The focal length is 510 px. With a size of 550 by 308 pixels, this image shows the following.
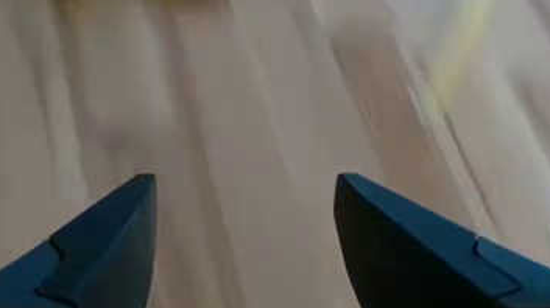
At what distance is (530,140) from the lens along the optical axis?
267mm

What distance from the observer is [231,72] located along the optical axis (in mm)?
232

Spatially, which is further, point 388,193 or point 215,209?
point 215,209

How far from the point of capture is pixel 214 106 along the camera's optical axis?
0.225m

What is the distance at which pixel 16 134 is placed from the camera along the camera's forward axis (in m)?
0.196

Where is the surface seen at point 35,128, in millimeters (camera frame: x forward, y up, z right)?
(199, 10, -99)

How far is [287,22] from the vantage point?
249 mm

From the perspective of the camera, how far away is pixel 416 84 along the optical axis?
0.260 meters

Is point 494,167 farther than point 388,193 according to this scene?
Yes

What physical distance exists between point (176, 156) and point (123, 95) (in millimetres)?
36

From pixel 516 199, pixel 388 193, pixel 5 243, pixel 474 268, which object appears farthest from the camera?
pixel 516 199

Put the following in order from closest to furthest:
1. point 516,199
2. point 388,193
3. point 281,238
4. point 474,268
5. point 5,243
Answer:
1. point 474,268
2. point 388,193
3. point 5,243
4. point 281,238
5. point 516,199

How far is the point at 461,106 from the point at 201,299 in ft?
0.515

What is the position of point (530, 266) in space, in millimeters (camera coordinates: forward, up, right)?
(73, -15, 33)

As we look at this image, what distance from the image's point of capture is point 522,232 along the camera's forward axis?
0.249m

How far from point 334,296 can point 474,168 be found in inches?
3.69

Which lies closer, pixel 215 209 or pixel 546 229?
pixel 215 209

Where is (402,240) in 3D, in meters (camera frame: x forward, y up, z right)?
(0.082, -0.013, 0.019)

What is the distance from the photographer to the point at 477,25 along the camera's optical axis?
283 mm

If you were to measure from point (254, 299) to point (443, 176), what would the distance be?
10.5 cm

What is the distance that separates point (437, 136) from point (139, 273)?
0.194 metres

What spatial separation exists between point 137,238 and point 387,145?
0.175 m

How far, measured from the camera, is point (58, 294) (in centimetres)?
5.9
